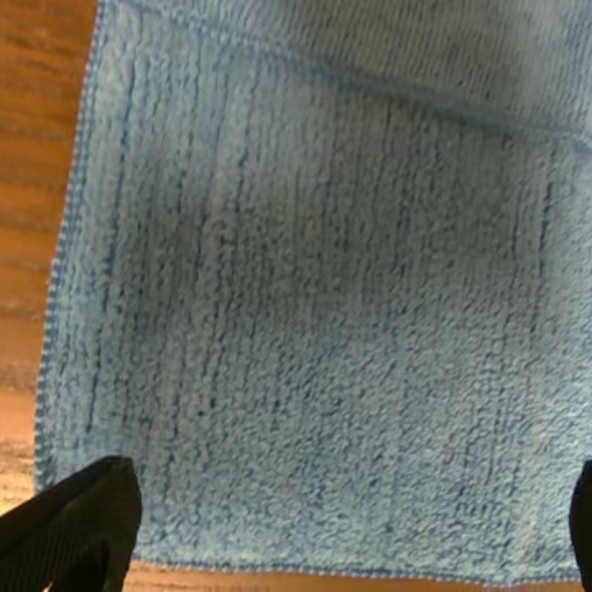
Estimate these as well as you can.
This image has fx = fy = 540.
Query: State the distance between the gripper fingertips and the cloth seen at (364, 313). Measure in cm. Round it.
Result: 6 cm.
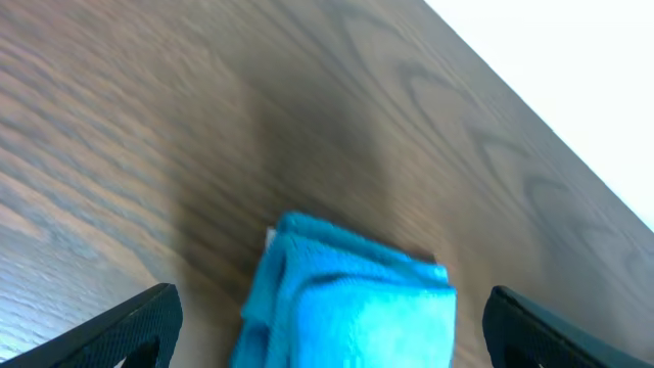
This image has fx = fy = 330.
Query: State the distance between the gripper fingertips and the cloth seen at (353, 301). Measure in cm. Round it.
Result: 10 cm.
